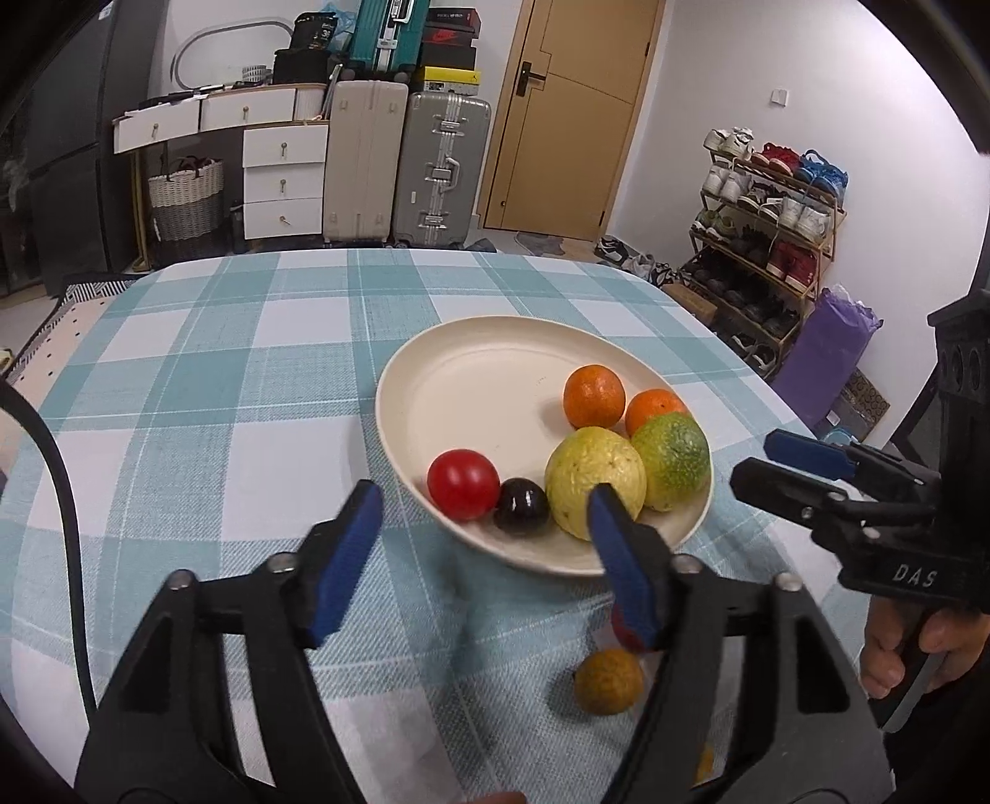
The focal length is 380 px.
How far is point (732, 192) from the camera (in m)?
1.188
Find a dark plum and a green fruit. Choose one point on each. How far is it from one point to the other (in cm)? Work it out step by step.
Dark plum: at (521, 506), depth: about 15.6 cm
Green fruit: at (672, 461), depth: about 16.4 cm
Gap in the image plane: about 7.5 cm
Depth gap = 16.4 - 15.6 = 0.8 cm
Total distance = sqrt(gap in the image plane^2 + depth gap^2) = sqrt(7.5^2 + 0.8^2) = 7.5 cm
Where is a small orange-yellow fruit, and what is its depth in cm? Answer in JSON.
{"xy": [608, 681], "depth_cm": 9.8}
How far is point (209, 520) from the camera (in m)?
0.136
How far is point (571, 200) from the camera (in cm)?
216.3
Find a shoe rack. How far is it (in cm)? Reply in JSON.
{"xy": [768, 205], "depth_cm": 106.1}
